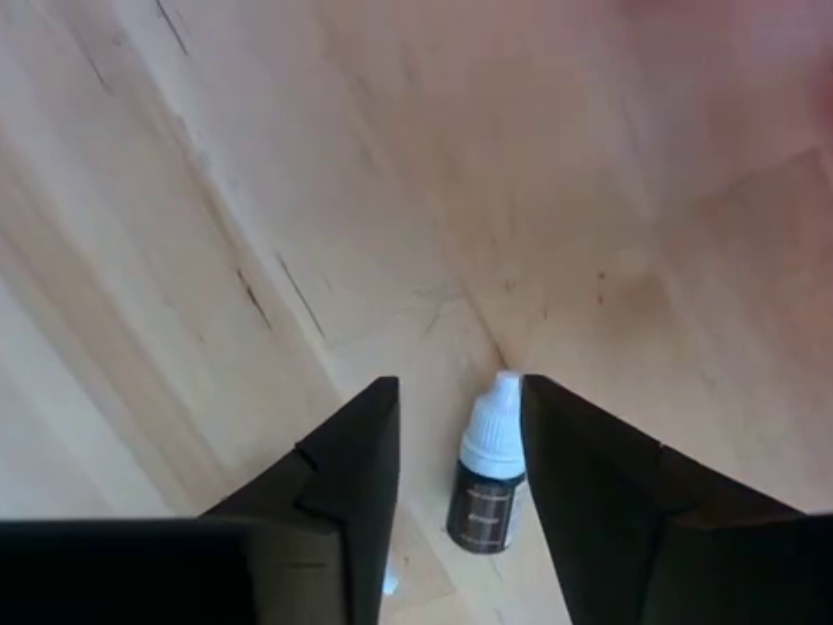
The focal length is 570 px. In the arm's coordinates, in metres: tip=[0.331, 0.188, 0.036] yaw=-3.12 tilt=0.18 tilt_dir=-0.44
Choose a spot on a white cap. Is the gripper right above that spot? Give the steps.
White cap: pixel (493, 457)
Spot straight below the gripper: (486, 333)
Gap right in the picture ≈ 0.003 m
Gap up in the picture ≈ -0.027 m
Picture right, in the arm's axes = (cos(yaw), sin(yaw)) = (cos(-3.12), sin(-3.12)) = (-1.000, -0.022)
Picture up, in the arm's axes = (-sin(yaw), cos(yaw)) = (0.022, -1.000)
Move = gap right × picture right + gap up × picture up = 0.003 × (-1.000, -0.022) + (-0.027) × (0.022, -1.000) = (-0.004, 0.027) m
Goal = tip + move = (0.331, 0.188) + (-0.004, 0.027) = (0.327, 0.215) m
Distance to move = √((-0.004)² + 0.027²) = 0.027 m
Lined up (within 0.02 m)? 0.027 ≥ 0.02, so no
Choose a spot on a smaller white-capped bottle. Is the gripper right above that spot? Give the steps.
Smaller white-capped bottle: pixel (488, 492)
Spot straight below the gripper: (486, 333)
Gap right in the picture ≈ 0.002 m
Gap up in the picture ≈ -0.036 m
Picture right, in the arm's axes = (cos(yaw), sin(yaw)) = (cos(-3.12), sin(-3.12)) = (-1.000, -0.022)
Picture up, in the arm's axes = (-sin(yaw), cos(yaw)) = (0.022, -1.000)
Move = gap right × picture right + gap up × picture up = 0.002 × (-1.000, -0.022) + (-0.036) × (0.022, -1.000) = (-0.003, 0.036) m
Goal = tip + move = (0.331, 0.188) + (-0.003, 0.036) = (0.328, 0.224) m
Distance to move = √((-0.003)² + 0.036²) = 0.036 m
Lined up (within 0.02 m)? 0.036 ≥ 0.02, so no
